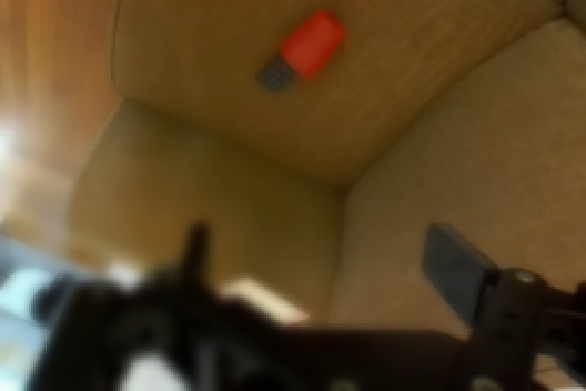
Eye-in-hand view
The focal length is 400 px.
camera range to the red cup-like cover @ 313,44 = 0.621 m
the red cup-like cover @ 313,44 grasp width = 0.067 m
